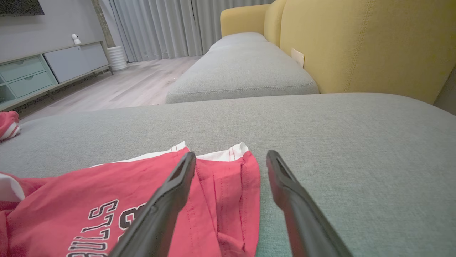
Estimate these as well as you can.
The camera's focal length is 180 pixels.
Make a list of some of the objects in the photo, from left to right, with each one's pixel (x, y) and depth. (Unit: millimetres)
1. red cloth: [84, 212], 148 mm
2. white ribbed pot: [118, 63], 2983 mm
3. gray curtain: [149, 30], 3369 mm
4. yellow and gray sofa: [408, 48], 416 mm

